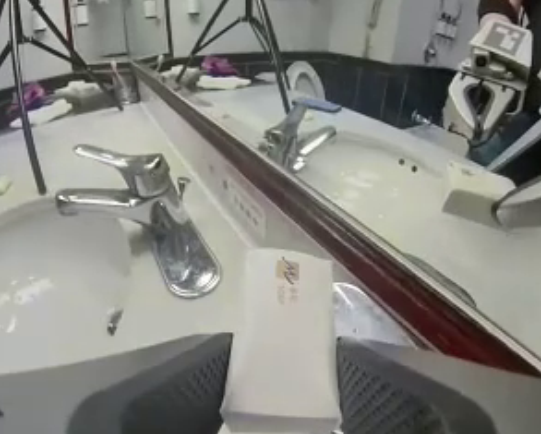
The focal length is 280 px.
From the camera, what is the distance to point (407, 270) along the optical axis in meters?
0.166

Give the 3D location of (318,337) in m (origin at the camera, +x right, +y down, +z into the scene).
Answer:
(0.019, 0.050, 0.110)

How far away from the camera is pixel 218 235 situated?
1.280ft

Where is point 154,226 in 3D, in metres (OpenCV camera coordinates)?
(-0.164, 0.014, 0.380)

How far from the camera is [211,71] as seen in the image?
1341 millimetres

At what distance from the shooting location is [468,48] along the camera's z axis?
155.2 centimetres

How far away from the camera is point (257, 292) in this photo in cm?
11.8

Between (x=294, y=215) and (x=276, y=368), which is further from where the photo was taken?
(x=294, y=215)

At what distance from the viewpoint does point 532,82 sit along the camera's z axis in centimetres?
27.3

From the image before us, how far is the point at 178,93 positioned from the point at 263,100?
21.46 inches

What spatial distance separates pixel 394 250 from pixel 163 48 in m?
1.623

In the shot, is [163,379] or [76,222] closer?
[163,379]

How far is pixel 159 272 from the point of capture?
0.339 metres

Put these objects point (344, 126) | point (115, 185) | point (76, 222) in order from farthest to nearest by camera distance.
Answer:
point (344, 126) > point (115, 185) > point (76, 222)

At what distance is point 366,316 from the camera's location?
18.9cm

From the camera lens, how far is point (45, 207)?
447mm

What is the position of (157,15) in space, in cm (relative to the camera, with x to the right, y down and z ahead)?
(-62.2, -106.1, 122.3)

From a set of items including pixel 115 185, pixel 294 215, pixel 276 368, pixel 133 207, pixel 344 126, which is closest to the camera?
pixel 276 368

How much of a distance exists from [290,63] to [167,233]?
1.668 metres

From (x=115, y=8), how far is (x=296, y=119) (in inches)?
62.77

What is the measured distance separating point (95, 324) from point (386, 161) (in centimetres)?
61.4

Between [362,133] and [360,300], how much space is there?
0.637 meters

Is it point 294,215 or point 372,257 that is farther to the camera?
point 294,215
